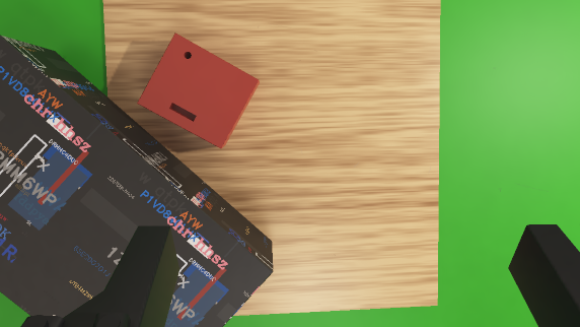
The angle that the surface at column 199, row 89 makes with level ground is 0°.
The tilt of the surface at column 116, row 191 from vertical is 90°.
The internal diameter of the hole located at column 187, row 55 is 5 millimeters.
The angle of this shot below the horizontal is 83°.
